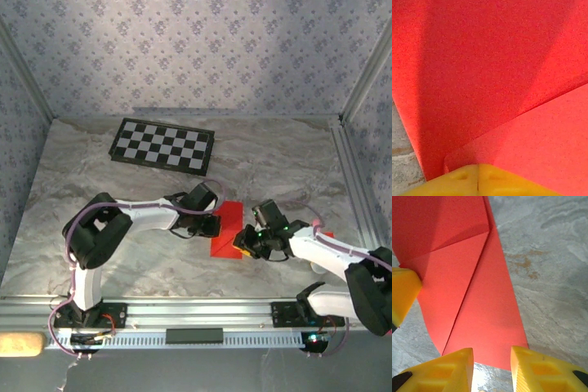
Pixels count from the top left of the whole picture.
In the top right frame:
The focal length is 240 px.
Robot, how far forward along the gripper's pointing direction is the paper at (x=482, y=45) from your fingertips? 1.5 cm
